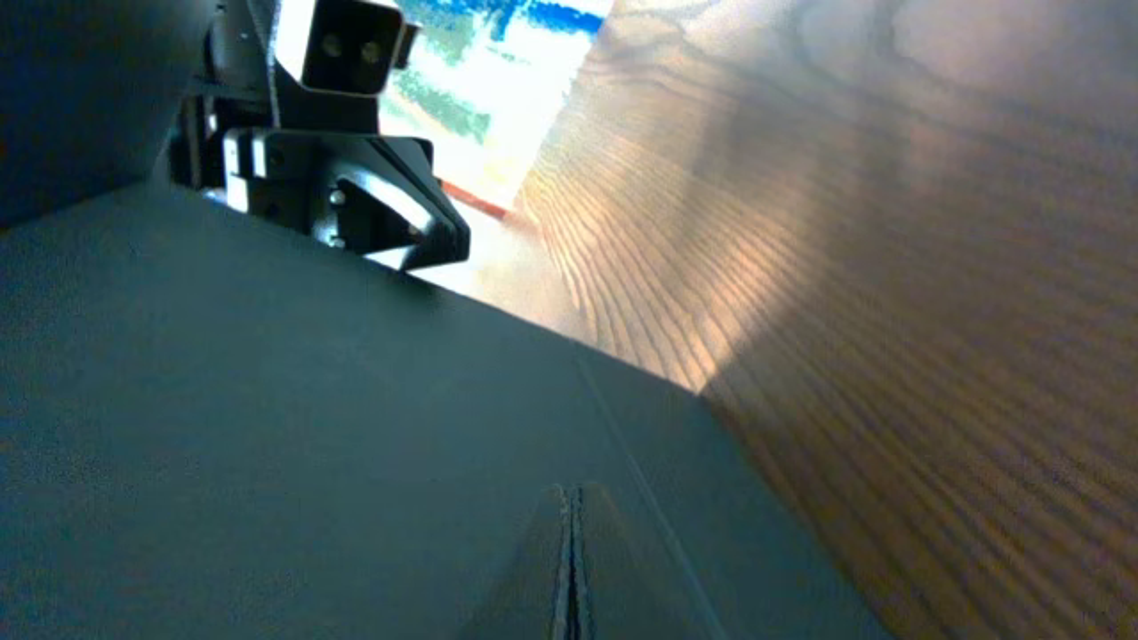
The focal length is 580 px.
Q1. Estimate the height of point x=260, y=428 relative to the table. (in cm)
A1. ~18.6 cm.

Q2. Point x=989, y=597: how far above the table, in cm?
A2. ~0.0 cm.

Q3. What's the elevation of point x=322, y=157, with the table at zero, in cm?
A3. ~20.9 cm.

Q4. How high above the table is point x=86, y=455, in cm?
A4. ~21.0 cm.

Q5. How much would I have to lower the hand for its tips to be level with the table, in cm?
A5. ~13.6 cm.

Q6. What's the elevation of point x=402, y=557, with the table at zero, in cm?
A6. ~15.2 cm.

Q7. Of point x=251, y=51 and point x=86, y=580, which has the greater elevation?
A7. Point x=251, y=51.

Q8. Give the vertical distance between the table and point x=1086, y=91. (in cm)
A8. ~0.0 cm.

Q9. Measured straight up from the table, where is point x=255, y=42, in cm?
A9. ~26.4 cm.

